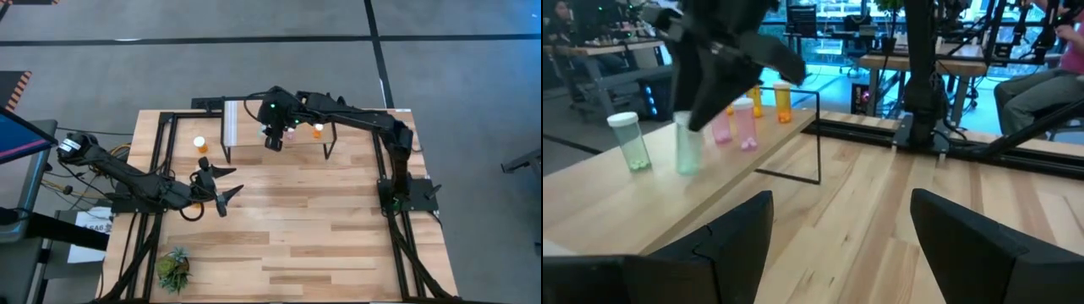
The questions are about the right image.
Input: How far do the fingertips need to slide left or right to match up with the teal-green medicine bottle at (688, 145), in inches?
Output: 5.4 inches left.
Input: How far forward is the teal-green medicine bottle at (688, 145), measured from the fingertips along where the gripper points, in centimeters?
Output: 15.8 centimeters.
